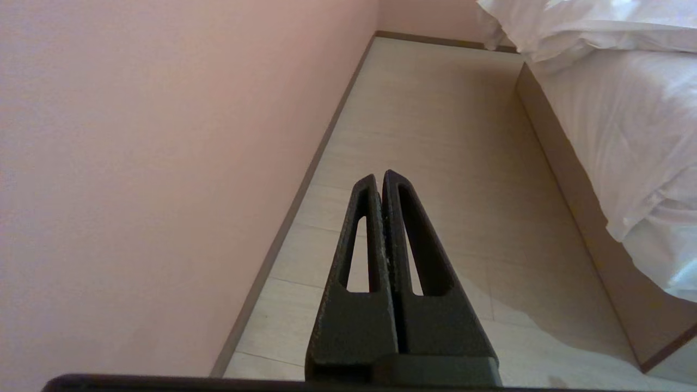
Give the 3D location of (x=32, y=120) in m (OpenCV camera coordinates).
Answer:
(-0.234, -0.061, 0.264)

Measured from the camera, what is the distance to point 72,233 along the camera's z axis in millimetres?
314

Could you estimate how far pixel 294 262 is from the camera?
91.4cm

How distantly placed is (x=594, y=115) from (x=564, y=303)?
0.448 meters

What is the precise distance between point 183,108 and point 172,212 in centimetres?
13.3

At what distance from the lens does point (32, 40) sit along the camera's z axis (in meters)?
0.255

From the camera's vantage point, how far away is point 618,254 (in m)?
0.853

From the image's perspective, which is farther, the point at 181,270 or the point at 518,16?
the point at 518,16

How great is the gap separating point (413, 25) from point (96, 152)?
2.342 m

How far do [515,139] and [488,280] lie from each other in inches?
29.59

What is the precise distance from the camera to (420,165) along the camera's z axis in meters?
1.262

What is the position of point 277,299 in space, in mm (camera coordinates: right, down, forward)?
(-163, 228, 833)

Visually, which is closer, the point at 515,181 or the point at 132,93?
the point at 132,93

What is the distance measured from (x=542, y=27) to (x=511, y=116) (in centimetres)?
65.9

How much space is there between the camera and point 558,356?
0.766 meters

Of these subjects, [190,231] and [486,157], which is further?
[486,157]

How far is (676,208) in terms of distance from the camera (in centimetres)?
50.4

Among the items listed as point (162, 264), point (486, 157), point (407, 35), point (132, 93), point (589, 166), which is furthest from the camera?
point (407, 35)

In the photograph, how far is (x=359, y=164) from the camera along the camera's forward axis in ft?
4.094

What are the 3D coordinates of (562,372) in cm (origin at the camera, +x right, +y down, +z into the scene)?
(45.3, 35.9, 74.0)

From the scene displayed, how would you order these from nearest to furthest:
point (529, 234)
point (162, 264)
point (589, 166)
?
point (162, 264) → point (589, 166) → point (529, 234)

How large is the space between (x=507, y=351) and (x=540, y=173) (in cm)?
73.4

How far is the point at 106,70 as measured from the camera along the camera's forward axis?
32.0 centimetres
